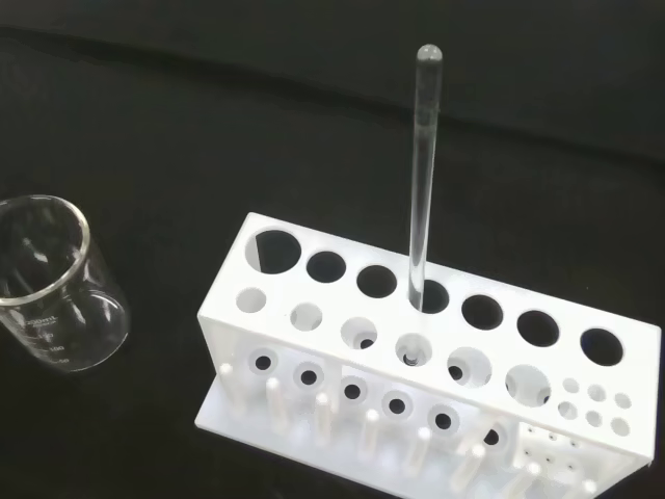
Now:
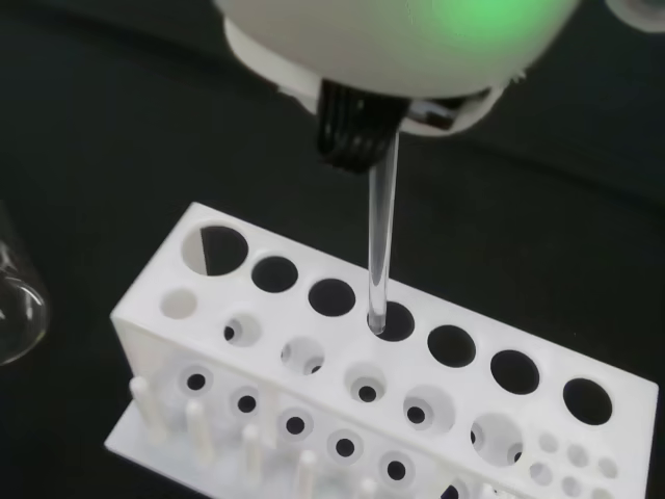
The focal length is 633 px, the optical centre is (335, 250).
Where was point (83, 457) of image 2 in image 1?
[178, 435]
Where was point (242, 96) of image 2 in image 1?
[266, 103]
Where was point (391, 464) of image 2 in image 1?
[438, 416]
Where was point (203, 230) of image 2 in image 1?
[258, 235]
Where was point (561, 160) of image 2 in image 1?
[563, 131]
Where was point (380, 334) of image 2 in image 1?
[420, 308]
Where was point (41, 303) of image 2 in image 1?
[123, 309]
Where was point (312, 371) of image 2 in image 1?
[362, 345]
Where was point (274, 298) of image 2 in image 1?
[329, 287]
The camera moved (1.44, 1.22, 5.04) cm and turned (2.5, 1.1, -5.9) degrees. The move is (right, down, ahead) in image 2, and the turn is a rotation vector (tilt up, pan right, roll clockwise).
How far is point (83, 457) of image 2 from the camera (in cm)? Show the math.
Match in image 1: (178, 435)
Lens distortion: small
With the camera's turn undone = (178, 435) rotated by (-2.5, -1.1, 5.9) degrees = (143, 448)
Parallax in x = 143 − 83 = 60 px
Pixels from centre = 143 − 335 = -192 px
Depth = (focal length × move right − pixels from centre × move ahead) ÷ parallax = (633 × 1.44 − (-192) × 5.04) ÷ 60 = (911.52 − (-967.68)) ÷ 60 = 1879.2 ÷ 60 = 31.3 cm
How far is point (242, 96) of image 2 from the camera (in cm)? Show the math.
Match in image 1: (266, 103)
Lens distortion: small
With the camera's turn undone = (266, 103) rotated by (-2.5, -1.1, 5.9) degrees = (268, 125)
Parallax in y = 125 − 96 = 29 px
Pixels from centre = 125 − 250 = -125 px
Depth = (focal length × move down − pixels from centre × move ahead) ÷ parallax = (633 × 1.22 − (-125) × 5.04) ÷ 29 = (772.26 − (-630)) ÷ 29 = 1402.26 ÷ 29 = 48.4 cm
